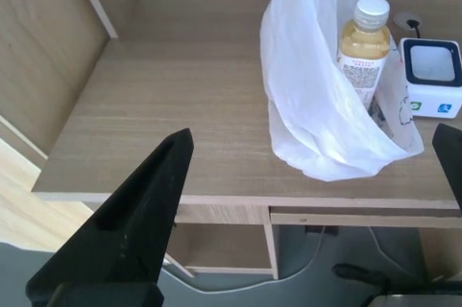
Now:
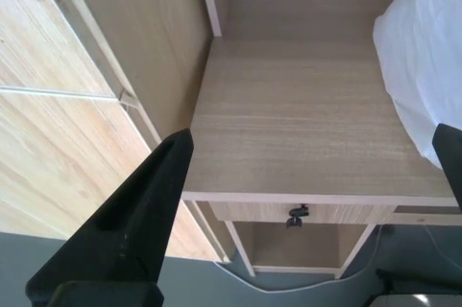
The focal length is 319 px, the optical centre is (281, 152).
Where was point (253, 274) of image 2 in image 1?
[190, 275]
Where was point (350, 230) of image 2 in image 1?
hidden
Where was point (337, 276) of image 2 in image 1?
[275, 277]
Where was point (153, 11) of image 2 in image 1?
[1, 13]
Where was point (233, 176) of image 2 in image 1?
[91, 176]
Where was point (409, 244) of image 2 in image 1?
[352, 244]
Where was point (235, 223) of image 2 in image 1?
hidden
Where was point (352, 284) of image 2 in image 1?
[290, 284]
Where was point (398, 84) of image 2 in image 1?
[268, 85]
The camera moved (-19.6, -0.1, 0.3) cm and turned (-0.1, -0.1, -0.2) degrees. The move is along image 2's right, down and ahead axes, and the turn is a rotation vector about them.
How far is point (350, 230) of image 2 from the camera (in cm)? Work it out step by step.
Same point in image 1: hidden, so can't triangulate
Depth by eye ≈ 79.9 cm
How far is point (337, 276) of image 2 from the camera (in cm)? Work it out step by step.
Same point in image 1: (275, 277)
Lens distortion: small
Corrected for the turn = (275, 277) rotated by (0.1, 0.1, 0.2) degrees = (275, 276)
Shift in x = 275 - 337 = -62 px
Pixels from centre = 275 - 281 = -6 px
Depth = (focal length × move right - pixels from centre × move ahead) / shift = (319 × (-19.6) - (-6) × 0.3) / (-62) = (-6252.4 - (-1.8)) / (-62) = -6250.6 / (-62) = 100.8 cm
